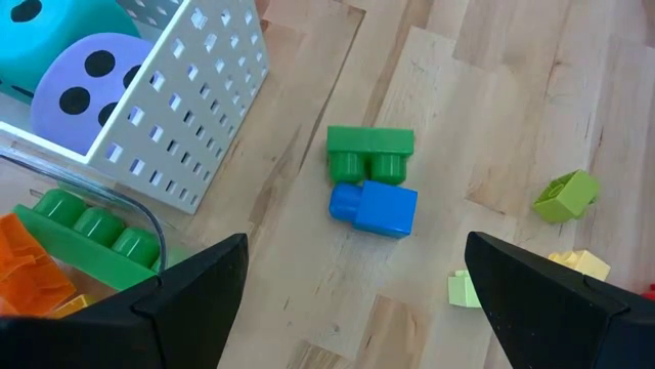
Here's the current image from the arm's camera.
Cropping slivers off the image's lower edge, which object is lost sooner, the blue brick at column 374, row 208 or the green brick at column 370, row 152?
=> The blue brick
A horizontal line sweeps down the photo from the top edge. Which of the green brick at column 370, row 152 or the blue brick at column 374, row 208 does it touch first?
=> The green brick
